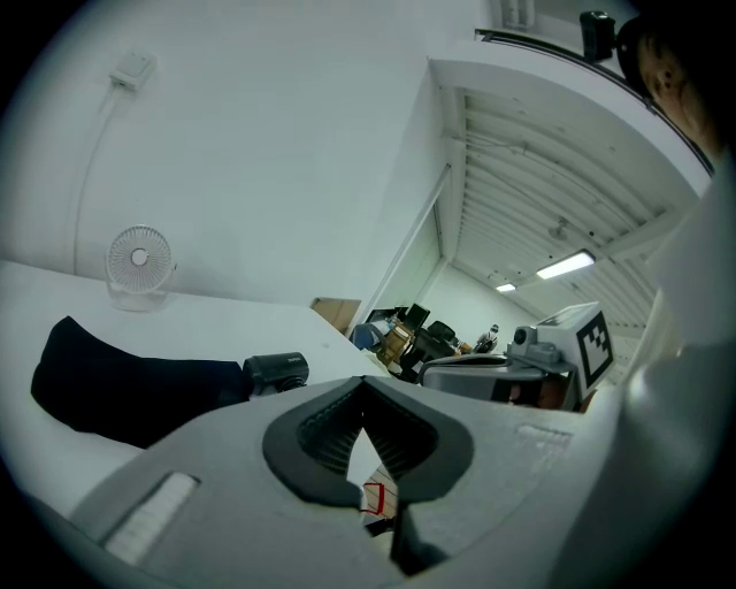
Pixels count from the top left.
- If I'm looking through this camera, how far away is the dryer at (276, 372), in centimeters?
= 28.2
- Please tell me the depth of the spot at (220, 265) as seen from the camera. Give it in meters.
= 0.506
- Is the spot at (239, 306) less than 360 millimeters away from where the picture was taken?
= No
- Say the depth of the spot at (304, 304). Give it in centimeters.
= 100.5
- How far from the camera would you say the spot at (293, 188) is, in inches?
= 22.9
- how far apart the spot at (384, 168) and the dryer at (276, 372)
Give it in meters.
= 1.124
